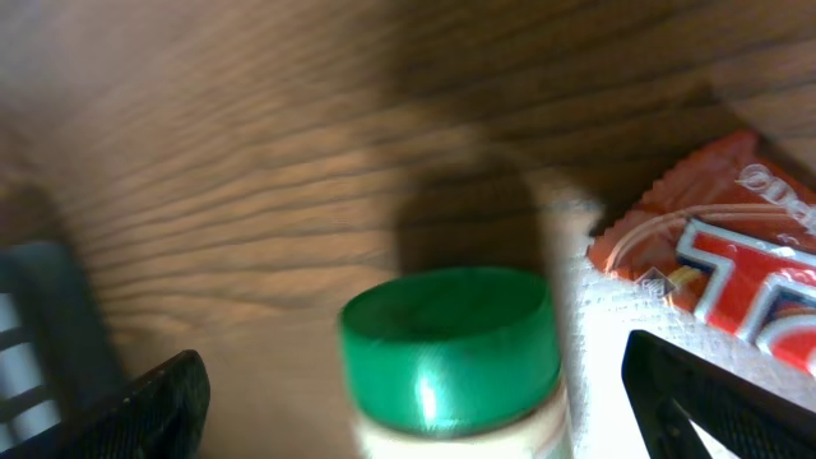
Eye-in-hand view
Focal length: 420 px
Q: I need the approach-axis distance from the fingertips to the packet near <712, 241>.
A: About 0.024 m, forward only.
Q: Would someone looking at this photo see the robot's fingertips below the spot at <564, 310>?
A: Yes.
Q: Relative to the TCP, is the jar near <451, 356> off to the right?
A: yes
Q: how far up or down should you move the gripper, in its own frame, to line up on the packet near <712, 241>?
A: Shift 0.024 m up.
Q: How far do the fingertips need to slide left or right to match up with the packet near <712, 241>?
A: It comes to 0.079 m right.
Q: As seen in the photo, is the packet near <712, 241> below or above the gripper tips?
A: The packet near <712, 241> appears above the gripper tips in the photo.
